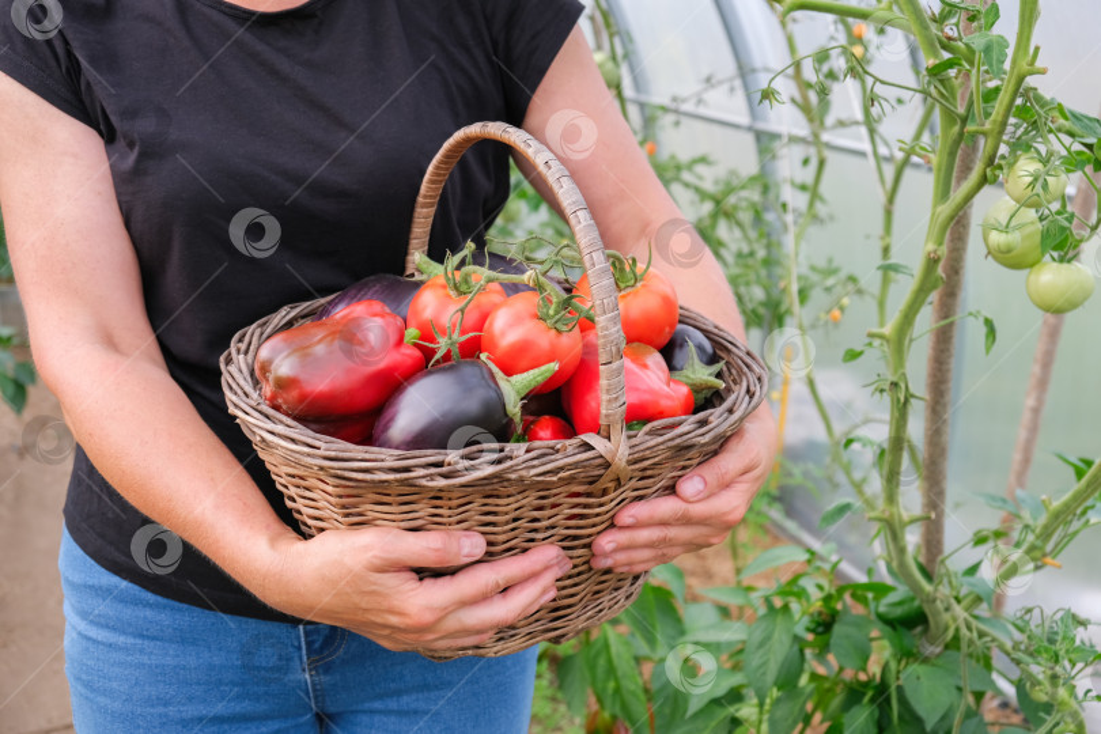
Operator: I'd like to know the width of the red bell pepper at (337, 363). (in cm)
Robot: 7.4 cm
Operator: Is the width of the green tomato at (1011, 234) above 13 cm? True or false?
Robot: false
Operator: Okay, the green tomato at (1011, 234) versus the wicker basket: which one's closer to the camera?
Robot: the wicker basket
